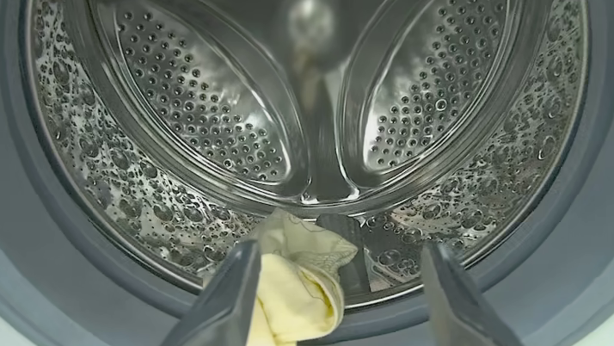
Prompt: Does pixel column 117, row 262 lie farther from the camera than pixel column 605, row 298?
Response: Yes

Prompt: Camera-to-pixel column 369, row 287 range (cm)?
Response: Around 33.3 cm

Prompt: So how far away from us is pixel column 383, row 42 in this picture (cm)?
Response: Around 48.6 cm

